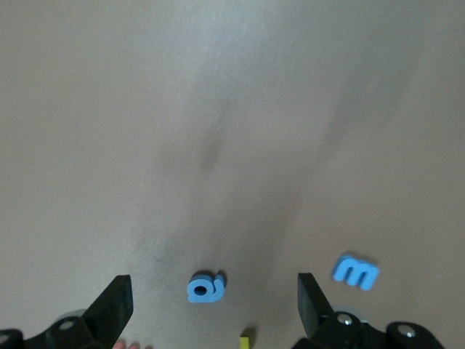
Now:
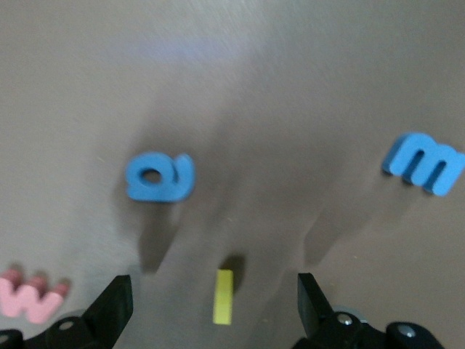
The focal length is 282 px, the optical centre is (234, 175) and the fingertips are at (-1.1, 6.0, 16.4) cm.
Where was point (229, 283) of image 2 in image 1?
[247, 345]
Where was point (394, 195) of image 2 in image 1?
[340, 291]
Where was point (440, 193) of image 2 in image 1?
[366, 289]
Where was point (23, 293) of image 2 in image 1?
out of view
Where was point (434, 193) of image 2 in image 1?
[362, 289]
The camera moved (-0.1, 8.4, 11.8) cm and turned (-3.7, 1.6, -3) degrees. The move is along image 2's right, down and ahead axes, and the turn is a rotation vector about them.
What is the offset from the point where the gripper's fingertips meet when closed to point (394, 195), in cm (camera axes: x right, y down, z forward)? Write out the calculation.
Same point in image 1: (340, 291)
Lens distortion: small
Without the rotation = (340, 291) rotated by (3.7, -1.6, 3) degrees = (323, 274)
Disparity in y = 274 - 195 = 79 px
Pixels from centre = 274 - 175 = 99 px
Depth = (focal length * move down - pixels from centre * move ahead) / disparity = (282 * 8.4 - 99 * 11.8) / 79 = (2368.8 - 1168.2) / 79 = 1200.6 / 79 = 15.2 cm
Right of the camera = (x - centre x) * depth / focal length = (394 - 234) * 15.2 / 282 = 8.6 cm
Down from the camera = (y - centre y) * depth / focal length = (195 - 175) * 15.2 / 282 = 1.1 cm
From the fingertips = (right, down, depth) - fingertips = (8.6, 1.1, 15.2) - (-1.1, 6.0, 16.4) = (9.7, -4.9, -1.2) cm
Between the fingers? no
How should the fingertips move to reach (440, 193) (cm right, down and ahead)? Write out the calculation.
Same point in image 1: (366, 289)
Lens distortion: small
Without the rotation = (366, 289) rotated by (3.7, -1.6, 3) degrees = (348, 273)
Disparity in x = 348 - 440 = -92 px
Pixels from centre = 348 - 234 = 114 px
Depth = (focal length * move right - pixels from centre * move ahead) / disparity = (282 * (-0.1) - 114 * 11.8) / (-92) = (-28.2 - 1345.2) / (-92) = -1373.4 / (-92) = 14.9 cm
Right of the camera ~ 11.0 cm
Down from the camera ~ 0.9 cm
From the fingertips = (right, down, depth) - fingertips = (11.0, 0.9, 14.9) - (-1.1, 6.0, 16.4) = (12.1, -5.1, -1.5) cm
Between the fingers? no
